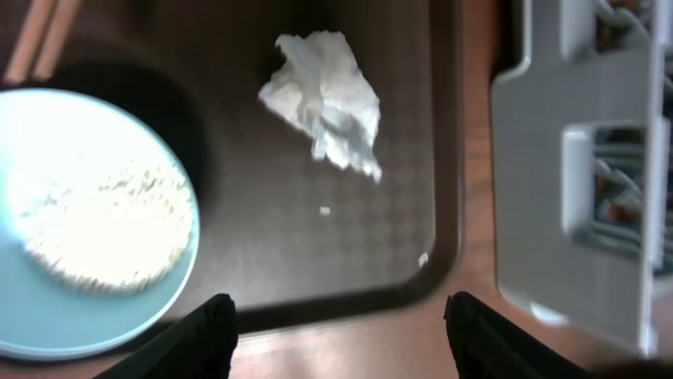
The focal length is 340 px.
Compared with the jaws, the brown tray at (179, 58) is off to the left.
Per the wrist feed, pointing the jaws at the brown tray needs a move up.
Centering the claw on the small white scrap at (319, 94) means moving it 1 cm to the left and 4 cm up.
